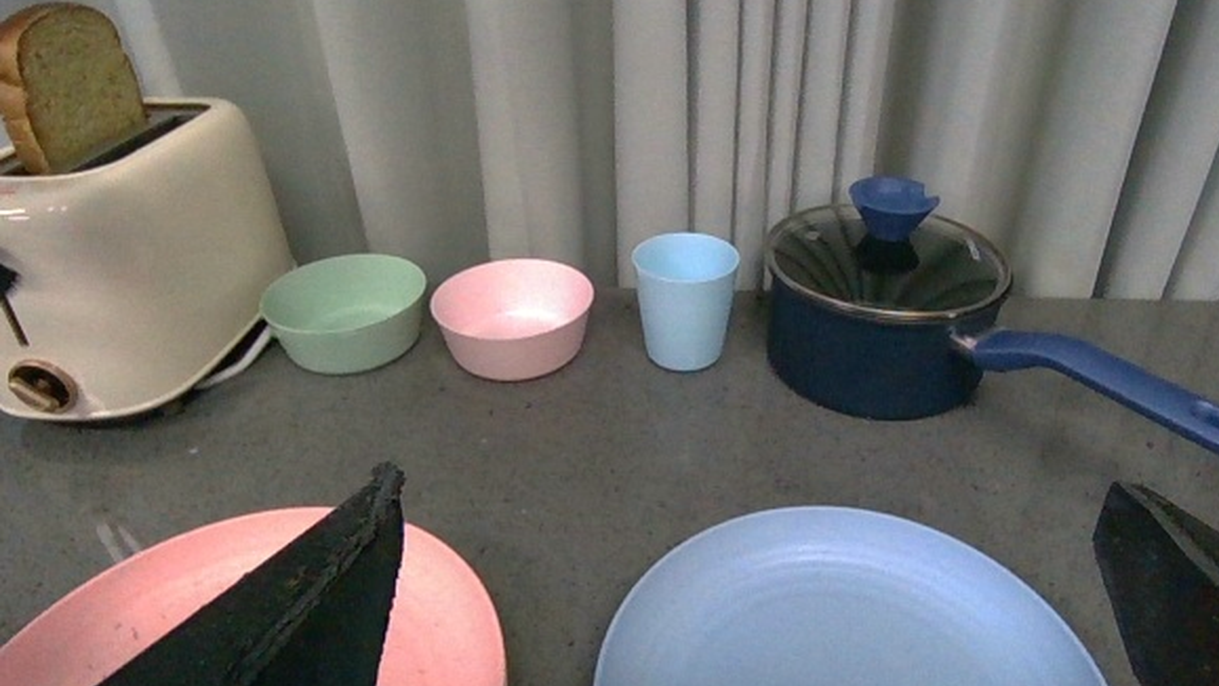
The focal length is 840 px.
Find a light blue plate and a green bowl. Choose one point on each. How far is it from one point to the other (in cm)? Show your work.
Light blue plate: pixel (815, 659), depth ≈ 39.8 cm
Green bowl: pixel (344, 312), depth ≈ 66.2 cm
Offset in the image plane ≈ 36.9 cm
Depth offset = 66.2 - 39.8 = 26.4 cm
Straight-line distance = √(offset in the image plane² + depth offset²) = √(36.9² + 26.4²) = 45.4 cm
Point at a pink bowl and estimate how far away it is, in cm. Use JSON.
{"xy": [512, 316], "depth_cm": 66.4}
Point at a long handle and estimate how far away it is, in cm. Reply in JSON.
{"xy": [1209, 424], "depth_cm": 42.2}
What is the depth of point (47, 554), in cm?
46.1
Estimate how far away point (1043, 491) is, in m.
0.510
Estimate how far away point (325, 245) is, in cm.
75.4
